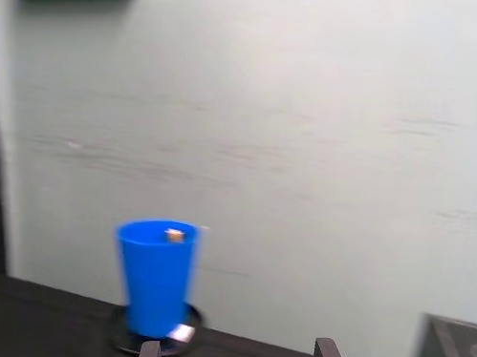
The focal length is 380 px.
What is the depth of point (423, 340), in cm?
36.6
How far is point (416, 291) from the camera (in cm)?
68.8
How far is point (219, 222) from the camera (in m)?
0.777
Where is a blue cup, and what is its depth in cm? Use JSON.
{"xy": [155, 277], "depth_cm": 27.2}
